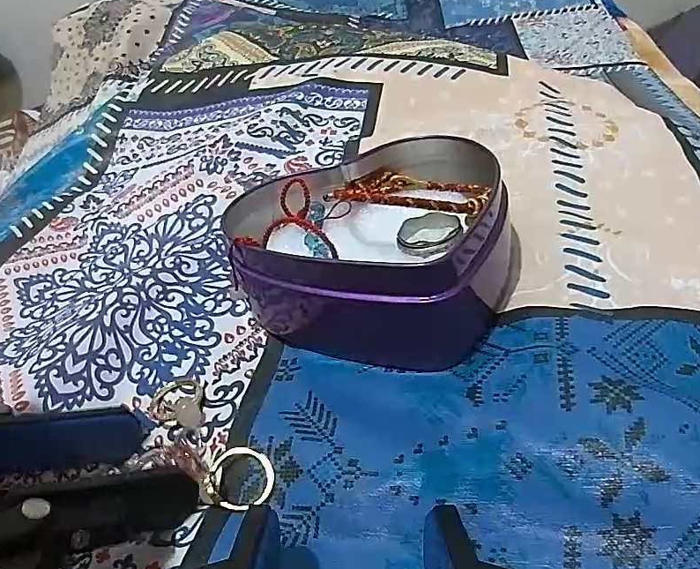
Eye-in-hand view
Query: How far is the bedspread seen at (624, 423) from the surface at (82, 217)? Measure in m.
Result: 0.283
Query: Measure the straight-line distance from the surface at (21, 17) to the surface at (81, 10). Measure in m.
Result: 1.046
Query: So how far is the surface at (11, 40) from the surface at (256, 376)? Measure in m.
Result: 1.803
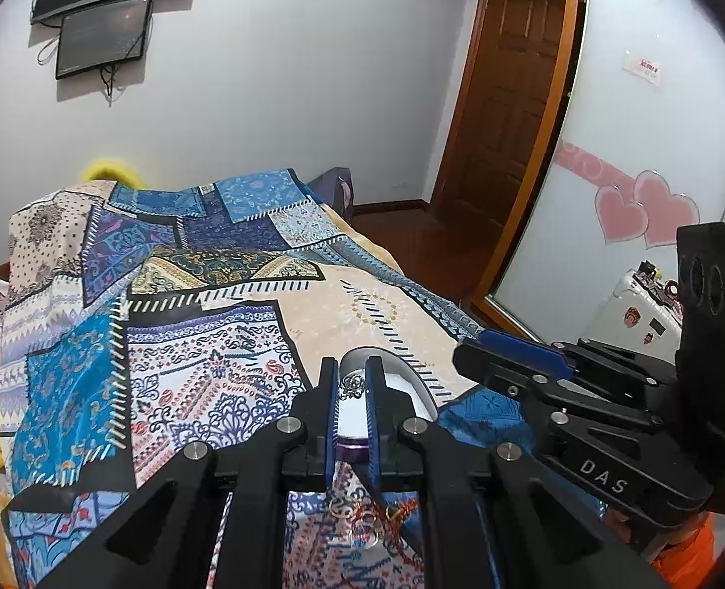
Query: How far is the surface at (94, 319) from the wooden door seen at (506, 119)? Measure in m.
Result: 1.996
Query: Measure the straight-line distance from the surface at (476, 350) to the surface at (304, 289). Measure in m.
Result: 0.252
Query: So how far is the surface at (199, 134) from the surface at (305, 261)? Measure in m.
Result: 1.105
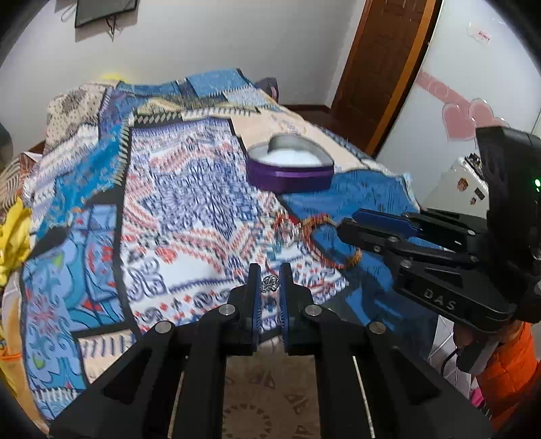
Query: How far is the surface at (433, 272) from the purple heart-shaped tin seen at (291, 167)? Measure in m.
Result: 0.161
Query: Measure the straight-line distance from the surface at (238, 148) to the surface at (370, 112). Measure in m.
Result: 1.834
Query: So how far is the surface at (239, 87) from the wooden door seen at (378, 68)? Measure in m.
Result: 1.524
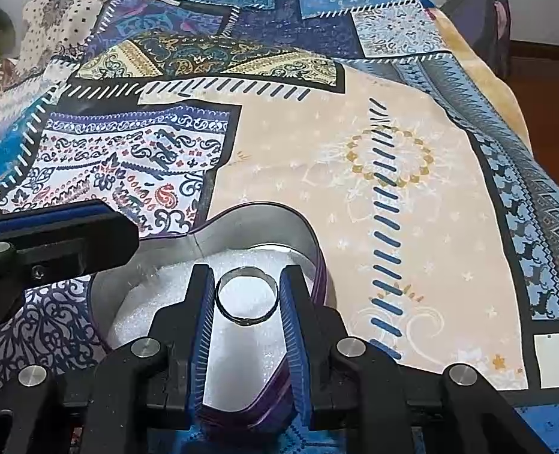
Query: How far is the surface at (113, 224) from the bed seen at (432, 180)? Measure in m.
Result: 0.168
Query: Measure the straight-line distance from the surface at (104, 289) to the surface at (430, 12). Measure in m.
Result: 0.589
Query: So how far is the surface at (475, 61) from the surface at (350, 303)? Measure in m.
Result: 0.438
